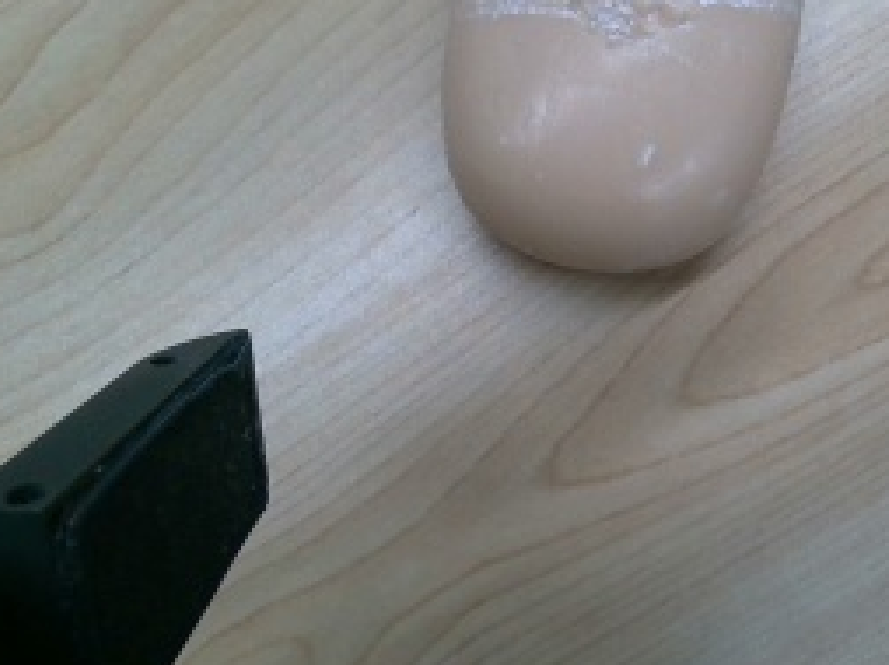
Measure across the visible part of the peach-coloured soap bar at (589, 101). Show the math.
Actual span ≈ 5.5 cm
Opposite edges: (442, 101), (782, 101)
Span in the image = 782 − 442 = 340 px
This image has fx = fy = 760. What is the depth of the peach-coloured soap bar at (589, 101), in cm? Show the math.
Depth = focal length × actual span / span in the image = 760 × 5.5 / 340 = 12.3 cm
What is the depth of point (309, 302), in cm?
14.4
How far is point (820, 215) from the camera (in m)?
0.142
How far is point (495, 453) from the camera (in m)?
0.142
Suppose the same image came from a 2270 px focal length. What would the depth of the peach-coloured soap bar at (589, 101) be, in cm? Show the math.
Depth = focal length × actual span / span in the image = 2270 × 5.5 / 340 = 36.7 cm
